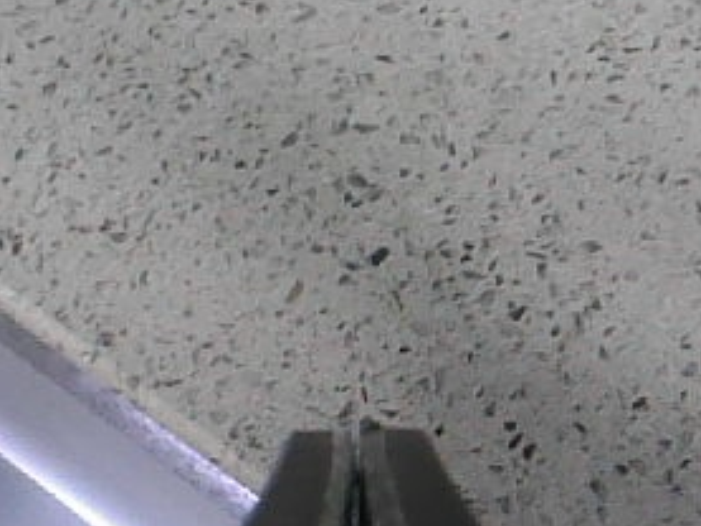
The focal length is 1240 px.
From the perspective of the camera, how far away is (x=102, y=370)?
0.198 m

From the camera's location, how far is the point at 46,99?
0.217 m

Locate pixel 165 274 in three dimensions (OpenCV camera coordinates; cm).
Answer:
(-3.0, 0.2, 20.5)

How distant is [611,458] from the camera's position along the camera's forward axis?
0.194 metres

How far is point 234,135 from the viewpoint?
21.6 cm

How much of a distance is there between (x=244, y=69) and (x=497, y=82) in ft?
0.148

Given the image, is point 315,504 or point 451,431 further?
point 451,431

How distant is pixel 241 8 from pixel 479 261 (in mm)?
65

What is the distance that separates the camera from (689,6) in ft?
0.750

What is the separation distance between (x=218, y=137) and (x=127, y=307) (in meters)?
0.034

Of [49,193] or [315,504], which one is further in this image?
[49,193]

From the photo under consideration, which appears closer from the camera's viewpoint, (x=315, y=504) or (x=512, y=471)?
(x=315, y=504)

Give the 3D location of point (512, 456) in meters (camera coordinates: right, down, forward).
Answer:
(0.025, 0.030, 0.194)

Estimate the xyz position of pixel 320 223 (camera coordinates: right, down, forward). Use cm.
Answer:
(-0.5, -0.7, 20.9)

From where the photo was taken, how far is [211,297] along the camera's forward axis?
0.203 m

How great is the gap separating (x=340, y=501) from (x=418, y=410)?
3.95 inches

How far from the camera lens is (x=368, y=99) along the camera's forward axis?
219 mm

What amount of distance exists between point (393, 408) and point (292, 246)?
0.032 metres

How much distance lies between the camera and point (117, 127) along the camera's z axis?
216 mm

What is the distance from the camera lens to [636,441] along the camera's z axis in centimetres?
19.5
